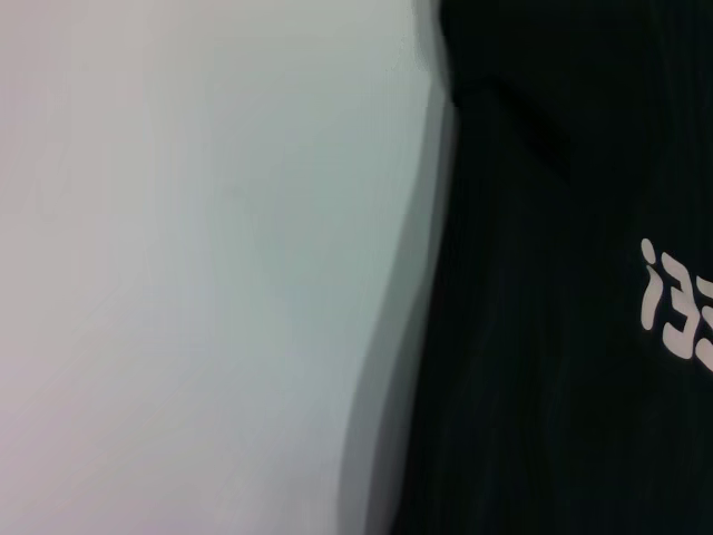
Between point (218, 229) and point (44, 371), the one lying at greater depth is point (218, 229).
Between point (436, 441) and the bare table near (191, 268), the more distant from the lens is point (436, 441).
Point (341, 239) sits 20.3 cm from the camera.
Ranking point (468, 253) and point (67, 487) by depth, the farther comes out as point (468, 253).
